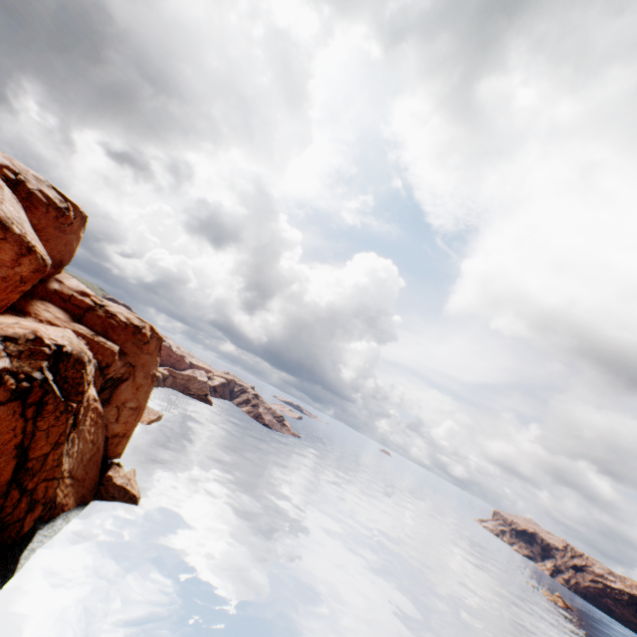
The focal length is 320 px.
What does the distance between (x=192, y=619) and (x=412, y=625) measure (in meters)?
33.7

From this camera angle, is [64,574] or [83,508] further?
[83,508]

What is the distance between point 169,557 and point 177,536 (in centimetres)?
407

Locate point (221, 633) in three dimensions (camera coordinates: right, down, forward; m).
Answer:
(-8.47, 27.49, 27.80)

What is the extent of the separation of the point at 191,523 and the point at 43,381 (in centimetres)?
2774

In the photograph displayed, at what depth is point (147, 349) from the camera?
4972 centimetres

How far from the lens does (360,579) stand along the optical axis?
49.5 m

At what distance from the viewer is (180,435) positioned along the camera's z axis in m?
71.4

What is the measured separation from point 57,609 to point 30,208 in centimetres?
3431

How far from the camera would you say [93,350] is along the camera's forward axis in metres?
39.9

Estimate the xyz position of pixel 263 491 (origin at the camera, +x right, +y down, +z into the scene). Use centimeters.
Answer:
(-1114, 3484, 6425)

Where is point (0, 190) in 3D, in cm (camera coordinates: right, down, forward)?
(-2721, -1094, 2725)

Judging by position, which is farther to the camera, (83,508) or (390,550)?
(390,550)

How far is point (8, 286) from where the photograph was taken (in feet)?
87.5

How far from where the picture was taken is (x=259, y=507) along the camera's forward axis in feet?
184

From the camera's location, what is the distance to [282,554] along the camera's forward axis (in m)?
44.9

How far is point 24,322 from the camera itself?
2764cm

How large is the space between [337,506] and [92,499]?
196ft

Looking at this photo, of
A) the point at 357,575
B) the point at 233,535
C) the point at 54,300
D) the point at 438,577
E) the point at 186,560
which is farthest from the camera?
the point at 438,577

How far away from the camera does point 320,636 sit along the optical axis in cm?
3347

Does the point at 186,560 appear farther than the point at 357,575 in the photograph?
No

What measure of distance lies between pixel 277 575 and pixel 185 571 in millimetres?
12620

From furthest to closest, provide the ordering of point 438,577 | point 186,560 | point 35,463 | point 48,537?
point 438,577
point 186,560
point 48,537
point 35,463
